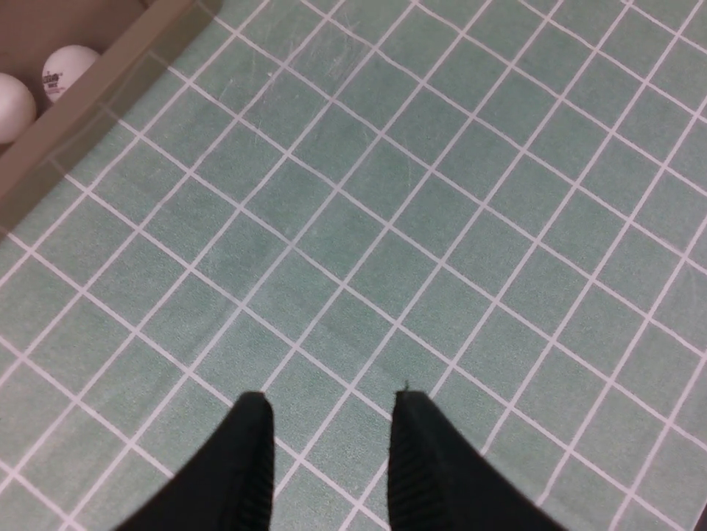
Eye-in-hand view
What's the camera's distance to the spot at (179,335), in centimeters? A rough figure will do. 36
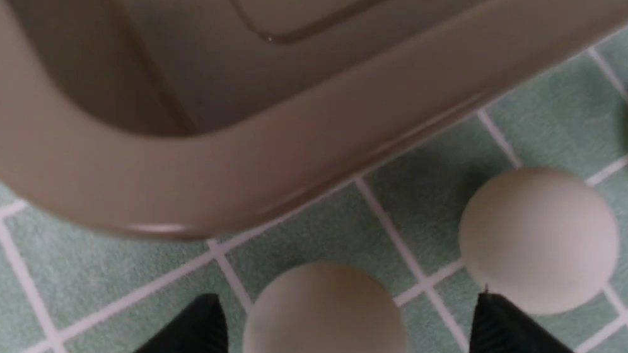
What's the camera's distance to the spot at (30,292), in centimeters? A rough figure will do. 16
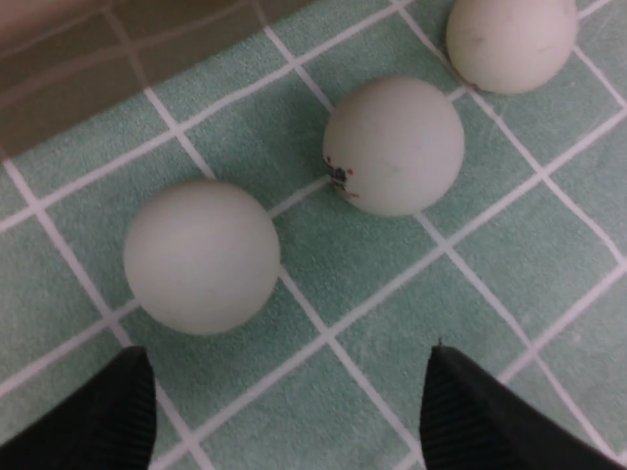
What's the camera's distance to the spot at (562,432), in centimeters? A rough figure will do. 9
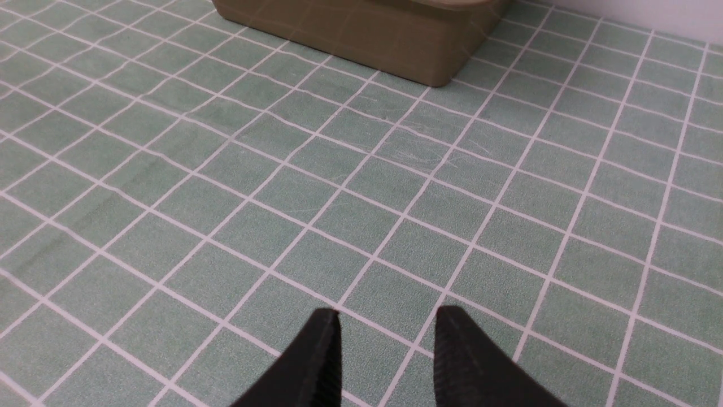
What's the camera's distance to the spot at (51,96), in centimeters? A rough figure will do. 45
